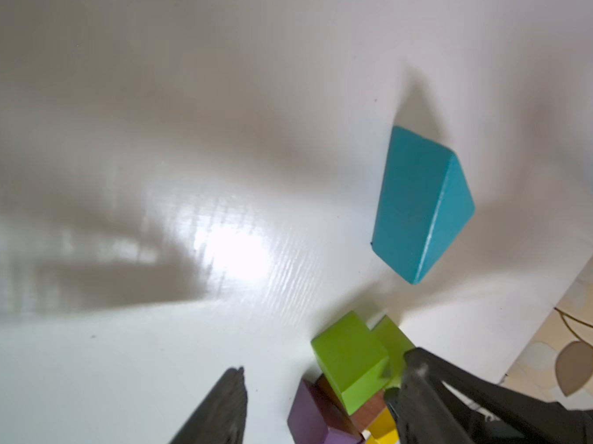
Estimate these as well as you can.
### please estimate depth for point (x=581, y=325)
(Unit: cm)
54.4

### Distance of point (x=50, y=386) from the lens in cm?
9.9

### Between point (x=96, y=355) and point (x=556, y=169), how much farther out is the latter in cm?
11.0

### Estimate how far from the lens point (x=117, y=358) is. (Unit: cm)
10.6

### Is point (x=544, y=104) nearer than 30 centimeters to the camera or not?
Yes.

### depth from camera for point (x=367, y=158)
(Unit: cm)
11.3

